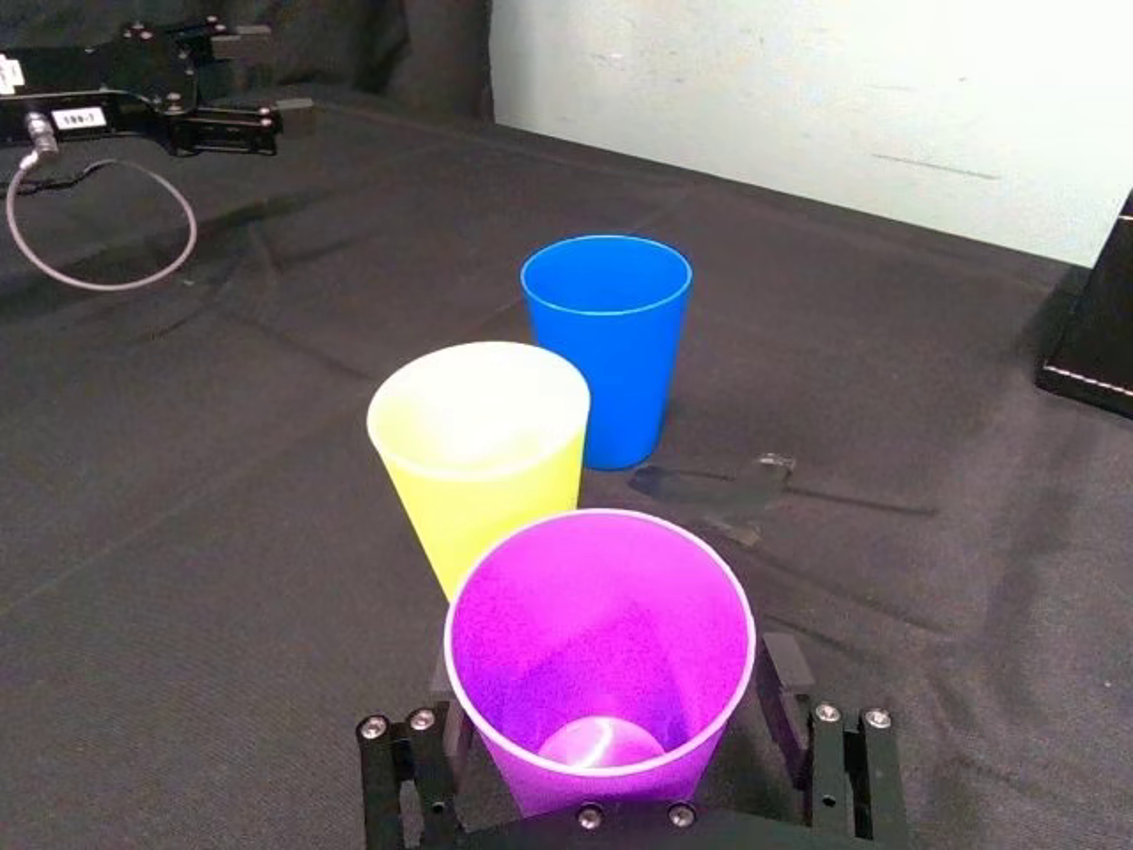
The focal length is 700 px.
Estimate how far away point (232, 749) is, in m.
0.211
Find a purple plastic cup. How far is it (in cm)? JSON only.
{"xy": [599, 629], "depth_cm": 18.2}
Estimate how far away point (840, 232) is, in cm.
47.1
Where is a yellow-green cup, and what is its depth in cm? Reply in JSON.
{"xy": [478, 424], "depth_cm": 22.8}
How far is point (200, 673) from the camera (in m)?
0.231
